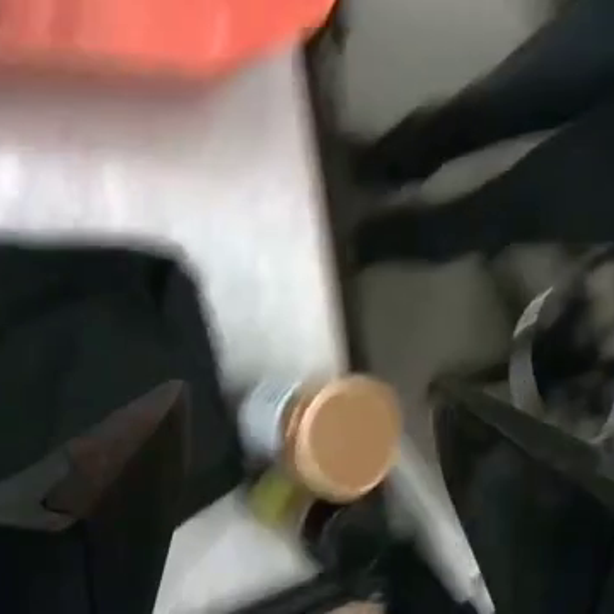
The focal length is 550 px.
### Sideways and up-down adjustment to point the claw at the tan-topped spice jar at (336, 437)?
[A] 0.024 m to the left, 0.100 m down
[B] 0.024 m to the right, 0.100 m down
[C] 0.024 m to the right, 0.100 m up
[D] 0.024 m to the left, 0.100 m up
B

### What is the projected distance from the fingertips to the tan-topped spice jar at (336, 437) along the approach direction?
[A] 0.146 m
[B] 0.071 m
A

